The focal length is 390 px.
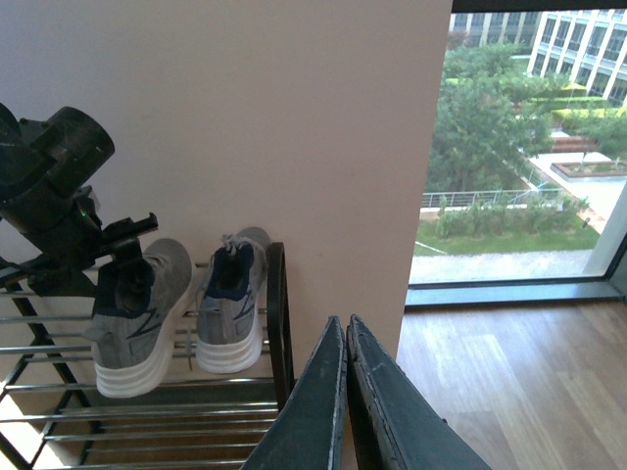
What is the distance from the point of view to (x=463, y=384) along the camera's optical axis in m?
1.329

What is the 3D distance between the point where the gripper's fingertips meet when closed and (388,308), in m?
0.682

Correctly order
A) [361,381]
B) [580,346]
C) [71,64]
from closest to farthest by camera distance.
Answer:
[361,381] < [71,64] < [580,346]

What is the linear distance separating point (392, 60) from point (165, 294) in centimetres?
42.3

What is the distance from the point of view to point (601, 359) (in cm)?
138.5

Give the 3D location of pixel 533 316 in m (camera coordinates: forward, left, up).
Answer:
(1.577, -0.894, -0.314)

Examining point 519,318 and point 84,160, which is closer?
point 84,160

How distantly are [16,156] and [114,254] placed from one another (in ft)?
0.417

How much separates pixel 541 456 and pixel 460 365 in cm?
35.7

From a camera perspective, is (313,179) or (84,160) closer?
(84,160)

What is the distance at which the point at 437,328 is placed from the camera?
155.2cm

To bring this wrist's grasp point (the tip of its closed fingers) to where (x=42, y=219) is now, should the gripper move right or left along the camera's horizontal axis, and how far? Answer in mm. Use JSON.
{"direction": "left", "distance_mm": 240}

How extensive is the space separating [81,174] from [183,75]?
0.240m

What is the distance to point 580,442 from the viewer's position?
1.133 m

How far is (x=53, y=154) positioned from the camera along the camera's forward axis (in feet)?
1.050

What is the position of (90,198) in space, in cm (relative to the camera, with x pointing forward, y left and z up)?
(38.9, 22.4, 4.2)

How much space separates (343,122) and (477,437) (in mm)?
1073

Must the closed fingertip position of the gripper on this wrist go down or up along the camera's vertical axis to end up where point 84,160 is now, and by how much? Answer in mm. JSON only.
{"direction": "up", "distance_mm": 92}

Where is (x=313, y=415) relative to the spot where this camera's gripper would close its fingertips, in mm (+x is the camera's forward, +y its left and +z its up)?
(-35, 8, -7)

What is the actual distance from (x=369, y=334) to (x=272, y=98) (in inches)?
19.71

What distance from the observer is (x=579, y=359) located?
4.552 ft

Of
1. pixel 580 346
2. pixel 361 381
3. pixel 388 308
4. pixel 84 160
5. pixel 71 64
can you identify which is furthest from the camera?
pixel 580 346

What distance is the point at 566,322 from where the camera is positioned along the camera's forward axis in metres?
1.540

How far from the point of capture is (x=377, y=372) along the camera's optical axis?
0.250 feet

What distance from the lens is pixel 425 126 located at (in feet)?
1.872

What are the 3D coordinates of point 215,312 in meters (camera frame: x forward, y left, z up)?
(0.422, 0.107, -0.079)

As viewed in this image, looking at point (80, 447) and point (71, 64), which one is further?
point (80, 447)
